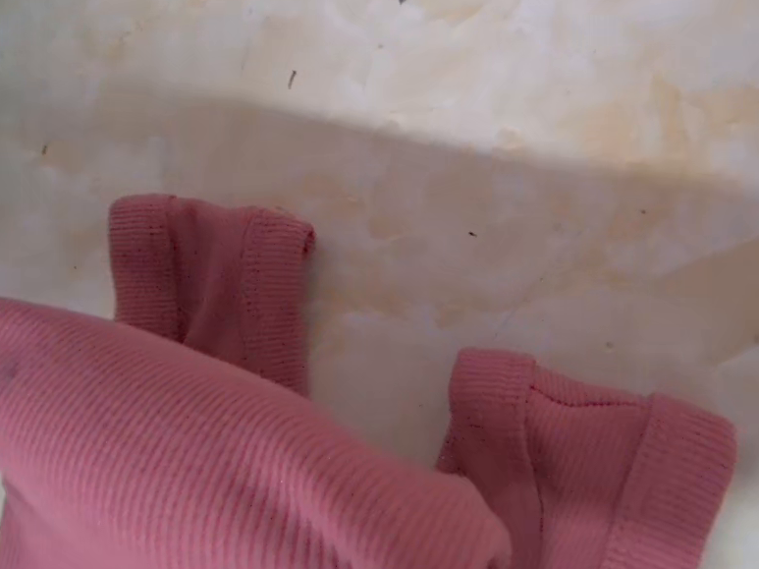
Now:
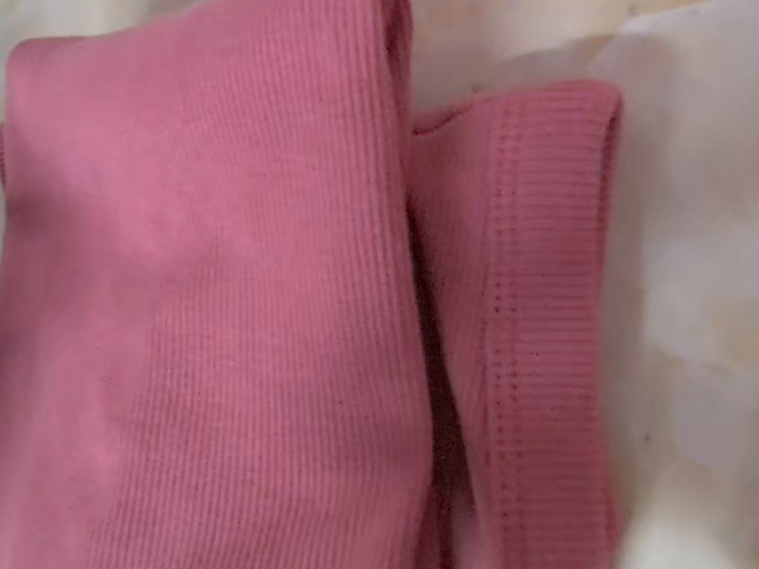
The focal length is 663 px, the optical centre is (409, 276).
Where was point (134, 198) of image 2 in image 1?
moved
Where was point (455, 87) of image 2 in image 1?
[592, 338]
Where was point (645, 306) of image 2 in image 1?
out of view
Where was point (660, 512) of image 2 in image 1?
out of view
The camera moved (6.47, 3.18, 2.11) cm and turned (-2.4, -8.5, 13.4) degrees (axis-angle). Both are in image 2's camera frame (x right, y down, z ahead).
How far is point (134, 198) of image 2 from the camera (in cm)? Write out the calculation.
In image 1: it moved, so can't triangulate
Depth ≈ 15.3 cm
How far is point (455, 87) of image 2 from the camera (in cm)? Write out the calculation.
In image 1: (592, 338)
Lens distortion: small, but non-square pixels can throw off triangulation
Depth ≈ 14.5 cm
